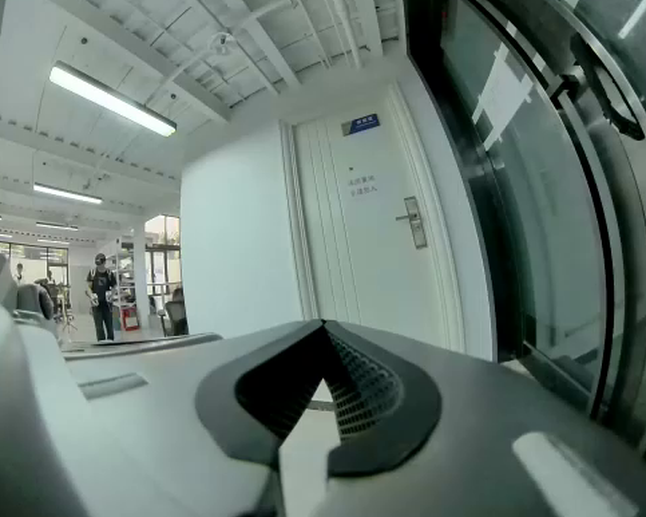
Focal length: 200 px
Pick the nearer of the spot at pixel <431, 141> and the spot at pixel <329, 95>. spot at pixel <431, 141>
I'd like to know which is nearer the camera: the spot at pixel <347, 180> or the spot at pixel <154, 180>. spot at pixel <347, 180>
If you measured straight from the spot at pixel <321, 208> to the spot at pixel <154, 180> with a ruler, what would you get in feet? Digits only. 11.0
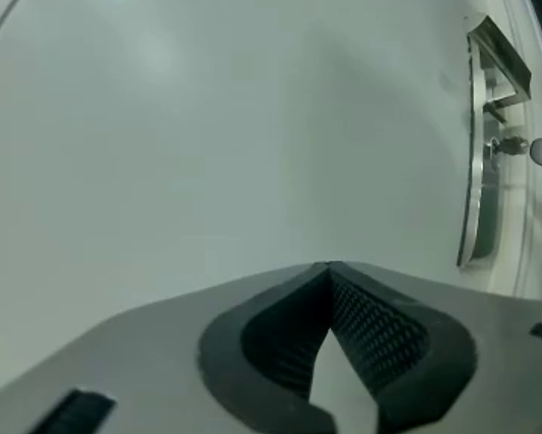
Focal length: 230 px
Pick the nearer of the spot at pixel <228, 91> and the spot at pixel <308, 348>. spot at pixel <308, 348>
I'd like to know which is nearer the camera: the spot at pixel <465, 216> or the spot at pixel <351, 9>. spot at pixel <351, 9>
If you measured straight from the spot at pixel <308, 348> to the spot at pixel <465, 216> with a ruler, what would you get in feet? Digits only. 0.7
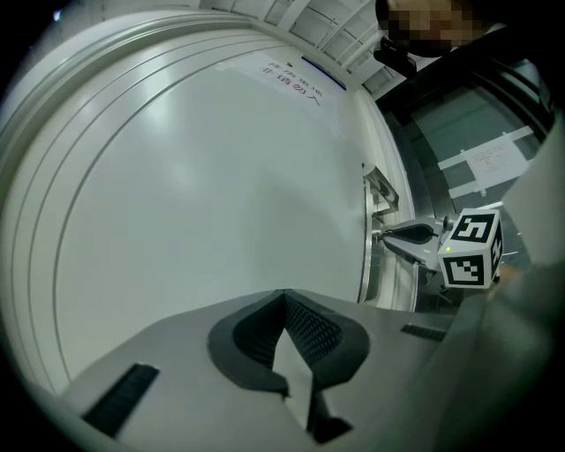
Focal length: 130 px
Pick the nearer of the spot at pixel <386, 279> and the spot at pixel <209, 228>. spot at pixel <209, 228>
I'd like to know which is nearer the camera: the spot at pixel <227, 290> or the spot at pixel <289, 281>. spot at pixel <227, 290>
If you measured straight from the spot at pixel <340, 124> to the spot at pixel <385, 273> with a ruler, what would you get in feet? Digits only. 1.3
